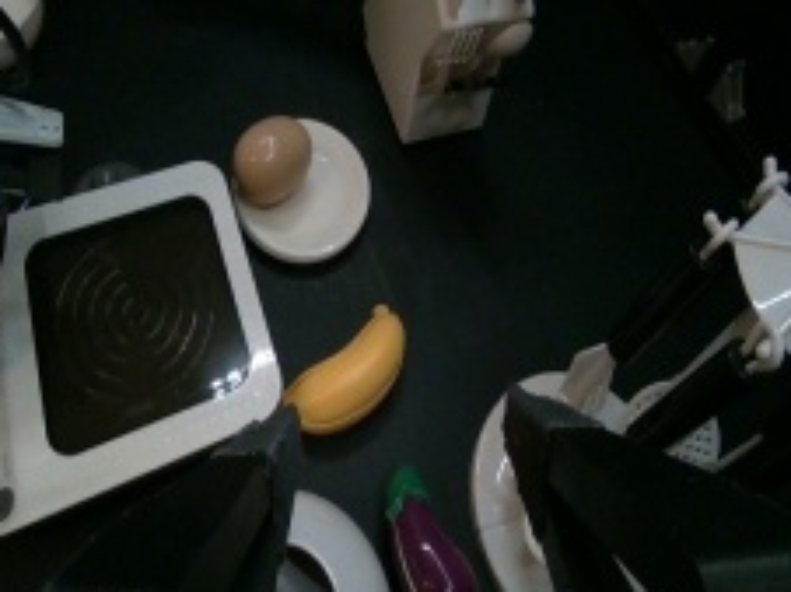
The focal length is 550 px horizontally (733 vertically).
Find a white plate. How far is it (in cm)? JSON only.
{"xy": [330, 208], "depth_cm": 43.3}
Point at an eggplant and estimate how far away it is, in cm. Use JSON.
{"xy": [442, 586], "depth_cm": 31.3}
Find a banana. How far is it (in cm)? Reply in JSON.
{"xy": [334, 394], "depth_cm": 36.1}
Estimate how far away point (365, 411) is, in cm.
37.4
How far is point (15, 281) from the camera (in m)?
0.351
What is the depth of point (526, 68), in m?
0.544
